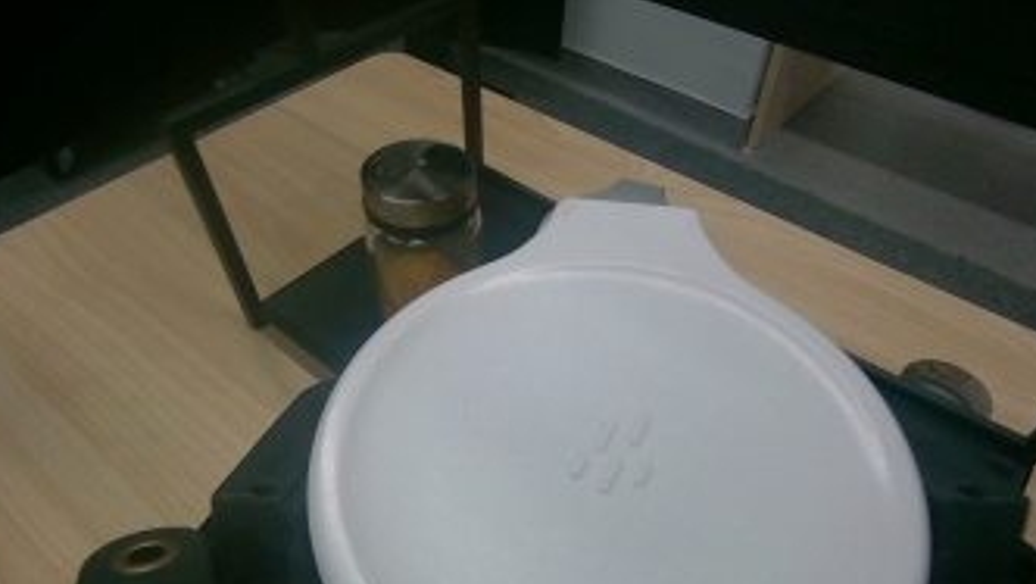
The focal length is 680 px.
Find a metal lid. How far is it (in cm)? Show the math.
Pixel: (416, 176)
Endpoints: (363, 184), (475, 184)
Size in pixels = 475 - 363 = 112 px
Real size ≈ 5.4 cm
Depth = focal length × real size / size in pixels = 680 × 5.4 / 112 = 32.8 cm
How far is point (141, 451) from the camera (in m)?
0.370
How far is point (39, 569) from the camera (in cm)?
33.1
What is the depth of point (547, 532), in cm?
7.0
